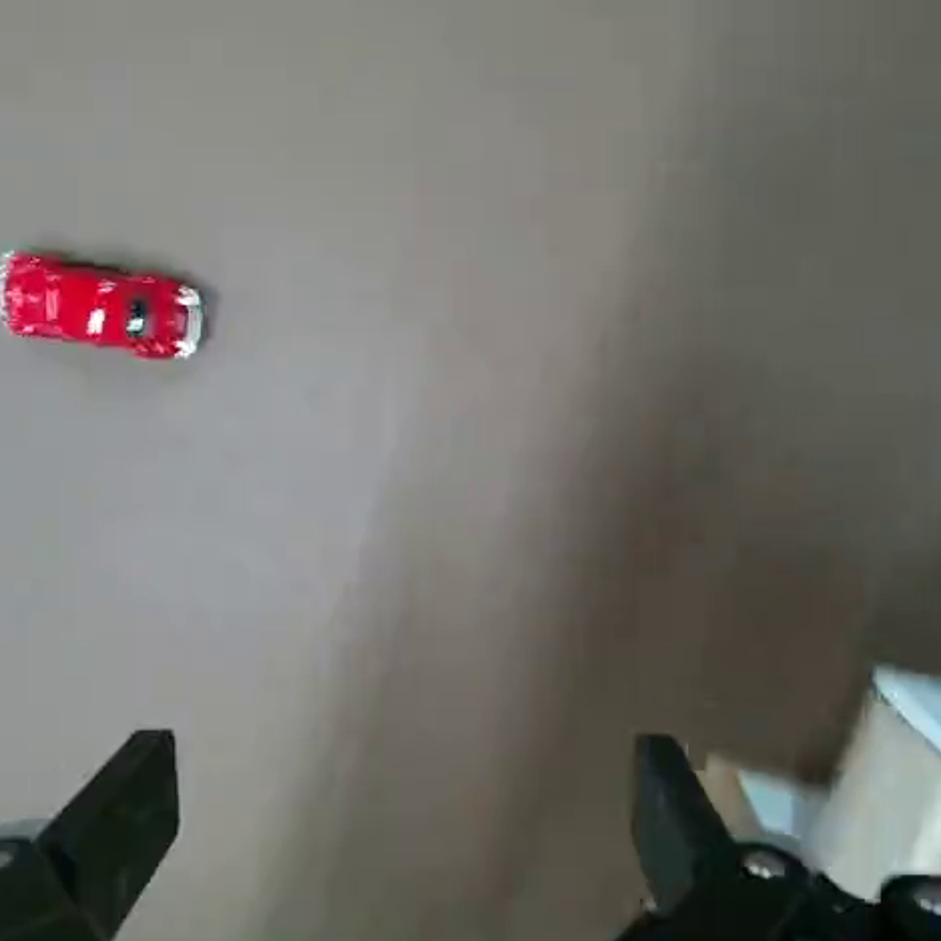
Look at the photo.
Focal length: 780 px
forward gap from the gripper tips along the approach axis to the car: 257 millimetres
sideways alignment to the car: left 177 millimetres
the car vertical displacement from gripper boresight, wrist camera: up 115 millimetres
